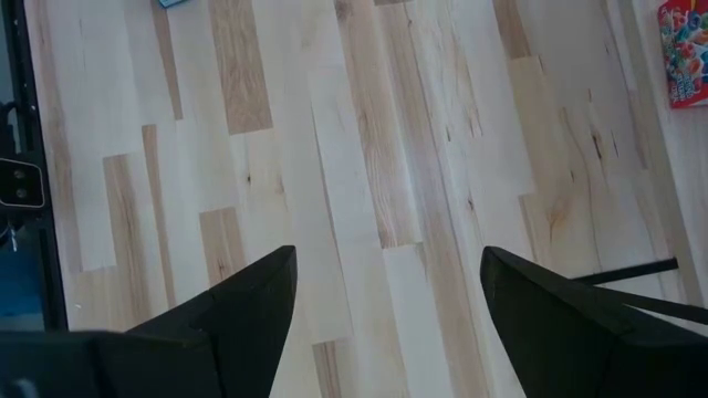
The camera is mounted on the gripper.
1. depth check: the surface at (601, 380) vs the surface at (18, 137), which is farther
surface at (18, 137)
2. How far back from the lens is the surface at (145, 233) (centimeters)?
36.0
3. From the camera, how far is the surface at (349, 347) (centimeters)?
35.9
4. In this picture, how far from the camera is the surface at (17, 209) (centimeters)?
31.8
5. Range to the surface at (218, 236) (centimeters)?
36.3
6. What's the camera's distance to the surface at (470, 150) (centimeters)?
38.4
